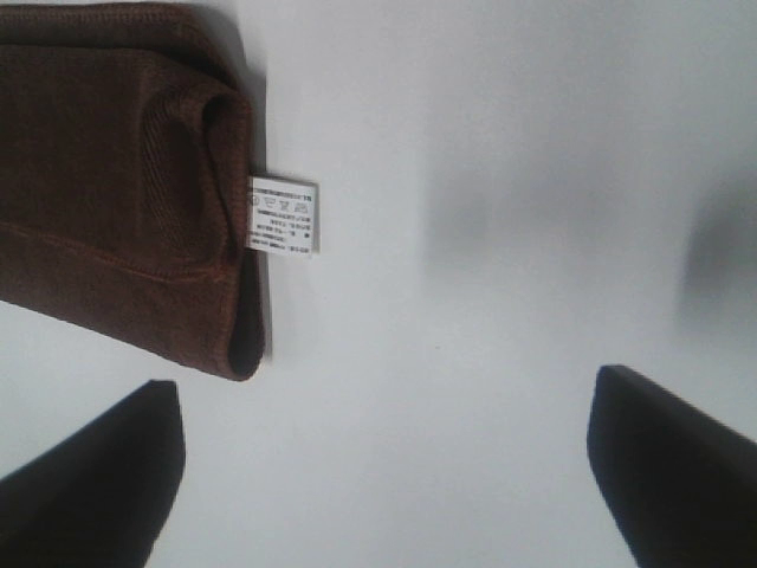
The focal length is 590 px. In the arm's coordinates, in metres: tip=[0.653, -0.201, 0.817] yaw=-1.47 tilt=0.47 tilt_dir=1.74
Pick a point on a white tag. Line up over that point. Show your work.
White tag: at (282, 206)
Spot straight below the gripper: (480, 288)
Error right in the image ≈ -0.070 m
Error up in the image ≈ 0.015 m
Image right, in the arm's axes = (cos(yaw), sin(yaw)) = (cos(-1.47), sin(-1.47)) = (0.101, -0.995)
Image up, in the arm's axes = (-sin(yaw), cos(yaw)) = (0.995, 0.101)
Move = error right × image right + error up × image up = -0.070 × (0.101, -0.995) + 0.015 × (0.995, 0.101) = (0.008, 0.071) m
Goal = tip + move = (0.653, -0.201) + (0.008, 0.071) = (0.661, -0.130) m
Length of the move = √(0.008² + 0.071²) = 0.071 m
Already lined up (within 0.02 m)? 0.071 ≥ 0.02, so no
